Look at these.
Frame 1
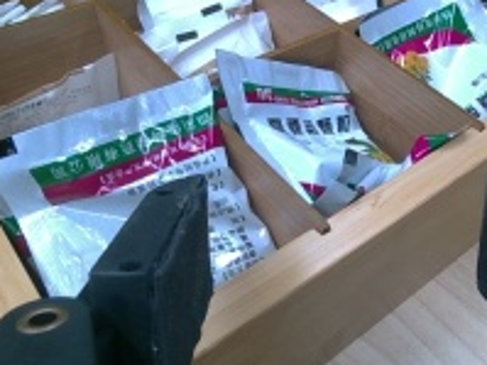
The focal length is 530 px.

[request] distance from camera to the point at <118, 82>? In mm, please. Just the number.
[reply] 232
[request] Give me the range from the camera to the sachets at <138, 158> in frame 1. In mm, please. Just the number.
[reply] 160
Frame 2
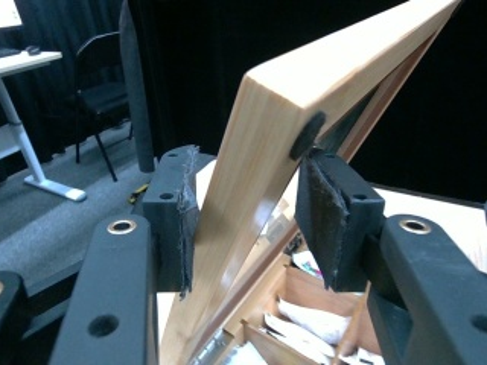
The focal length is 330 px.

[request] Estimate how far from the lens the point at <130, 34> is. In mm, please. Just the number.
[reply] 1235
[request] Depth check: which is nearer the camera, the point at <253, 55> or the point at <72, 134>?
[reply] point at <253, 55>
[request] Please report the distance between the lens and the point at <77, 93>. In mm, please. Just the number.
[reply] 1700
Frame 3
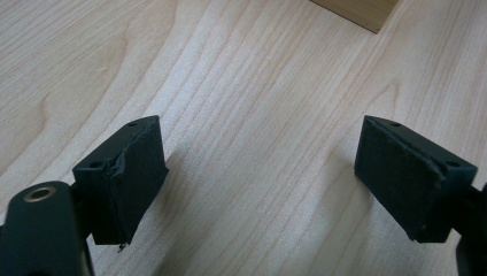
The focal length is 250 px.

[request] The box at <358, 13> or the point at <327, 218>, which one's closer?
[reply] point at <327, 218>
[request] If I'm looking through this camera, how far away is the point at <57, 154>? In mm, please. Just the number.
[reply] 103
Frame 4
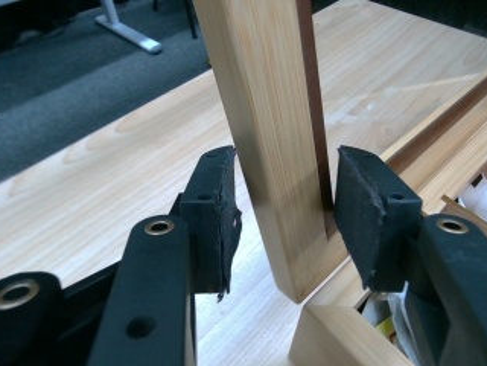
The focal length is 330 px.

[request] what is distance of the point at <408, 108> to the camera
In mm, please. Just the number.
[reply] 299
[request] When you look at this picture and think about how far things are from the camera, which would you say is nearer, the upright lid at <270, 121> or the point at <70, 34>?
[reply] upright lid at <270, 121>
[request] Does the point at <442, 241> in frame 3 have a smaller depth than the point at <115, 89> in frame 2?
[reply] Yes.
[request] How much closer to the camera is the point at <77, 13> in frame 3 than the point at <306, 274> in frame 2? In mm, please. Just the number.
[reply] 157
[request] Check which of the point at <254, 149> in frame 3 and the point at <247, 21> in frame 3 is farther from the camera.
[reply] point at <247, 21> in frame 3
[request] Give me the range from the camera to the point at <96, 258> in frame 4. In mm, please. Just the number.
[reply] 210
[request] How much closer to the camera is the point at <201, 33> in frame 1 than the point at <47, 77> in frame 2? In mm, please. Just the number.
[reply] 1797
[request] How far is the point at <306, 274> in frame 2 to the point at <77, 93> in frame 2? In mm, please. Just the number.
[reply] 1779
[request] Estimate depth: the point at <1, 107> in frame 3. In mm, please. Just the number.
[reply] 112
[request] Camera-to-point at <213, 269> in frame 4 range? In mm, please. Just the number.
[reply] 83
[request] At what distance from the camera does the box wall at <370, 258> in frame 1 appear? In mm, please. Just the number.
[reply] 152
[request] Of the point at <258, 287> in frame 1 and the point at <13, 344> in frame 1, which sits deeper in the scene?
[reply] point at <258, 287> in frame 1
